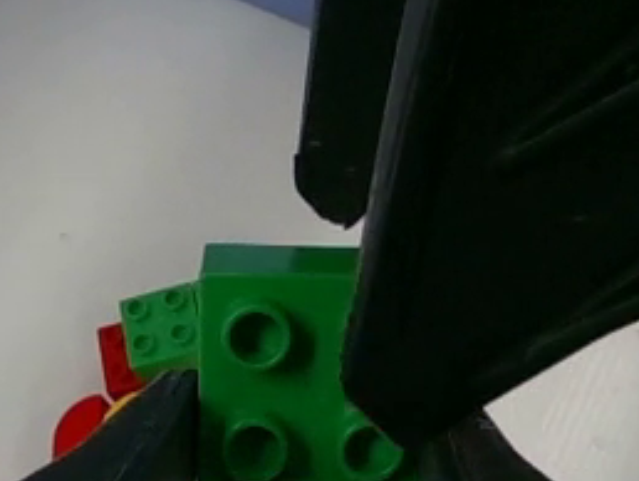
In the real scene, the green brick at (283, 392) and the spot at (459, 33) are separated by 59 millimetres, point to point.
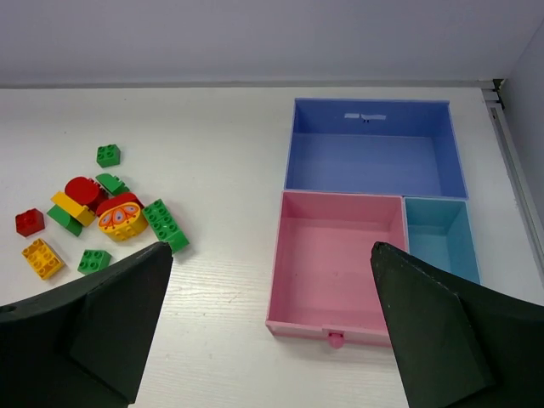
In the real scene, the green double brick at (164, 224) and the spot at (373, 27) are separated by 465 millimetres, point to point.
